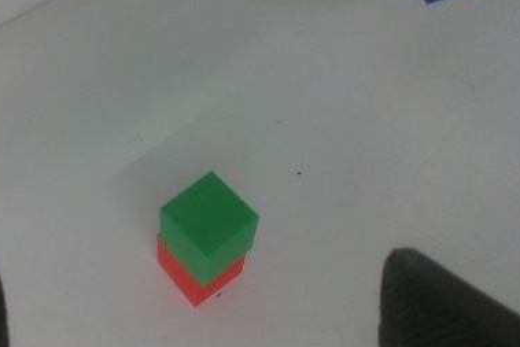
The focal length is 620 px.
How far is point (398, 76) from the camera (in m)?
0.651
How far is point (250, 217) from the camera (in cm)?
42.8
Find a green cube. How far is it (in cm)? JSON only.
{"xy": [207, 217], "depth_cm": 42.9}
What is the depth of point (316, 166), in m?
0.580
